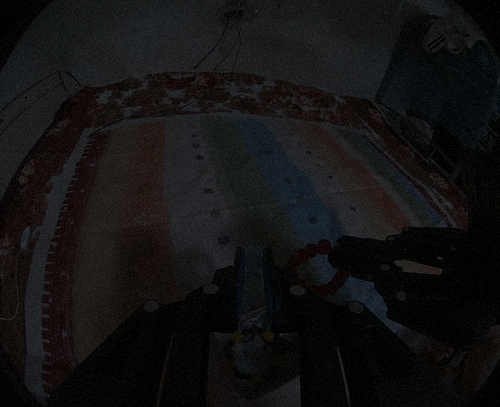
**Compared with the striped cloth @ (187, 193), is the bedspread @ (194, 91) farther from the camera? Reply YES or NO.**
YES

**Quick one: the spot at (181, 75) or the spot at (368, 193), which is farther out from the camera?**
The spot at (181, 75), by depth.

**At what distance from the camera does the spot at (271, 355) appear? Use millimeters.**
Roughly 200 millimetres from the viewpoint.

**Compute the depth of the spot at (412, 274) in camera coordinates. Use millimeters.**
About 87 millimetres.

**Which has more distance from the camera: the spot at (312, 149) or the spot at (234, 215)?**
The spot at (312, 149).

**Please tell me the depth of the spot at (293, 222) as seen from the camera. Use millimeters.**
373 millimetres from the camera.

